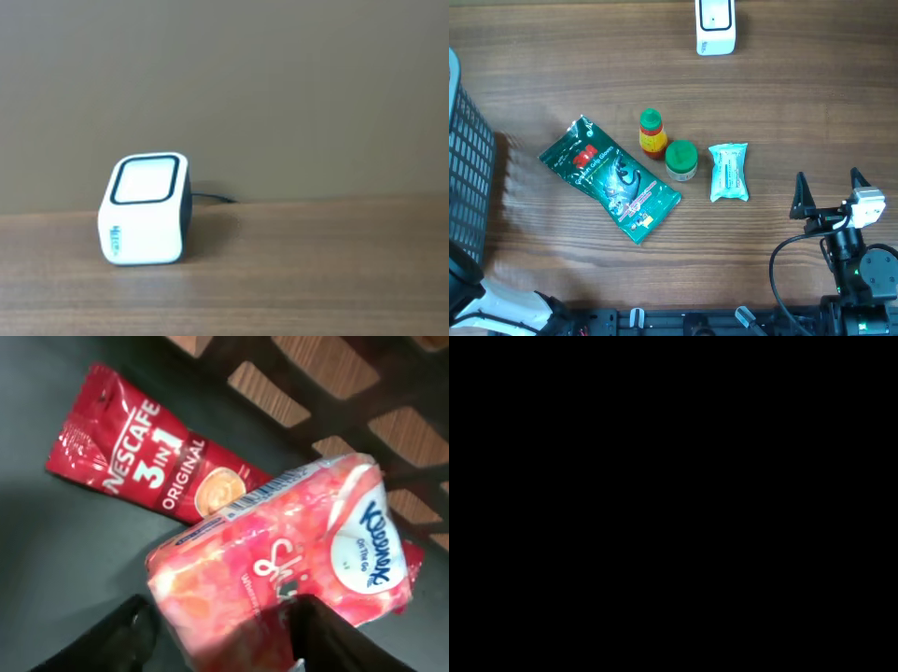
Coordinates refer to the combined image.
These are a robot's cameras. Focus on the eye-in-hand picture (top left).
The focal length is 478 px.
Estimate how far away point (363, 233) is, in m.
0.535
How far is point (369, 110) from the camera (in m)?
0.573
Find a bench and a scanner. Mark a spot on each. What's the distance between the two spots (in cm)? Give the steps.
Bench: at (398, 324), depth ≈ 39.2 cm
Scanner: at (146, 210), depth ≈ 50.3 cm
Gap across the image ≈ 25.1 cm
Depth gap = 50.3 − 39.2 = 11.1 cm
Straight-line distance = √(gap across the image² + depth gap²) = √(25.1² + 11.1²) = 27.4 cm
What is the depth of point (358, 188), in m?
0.619
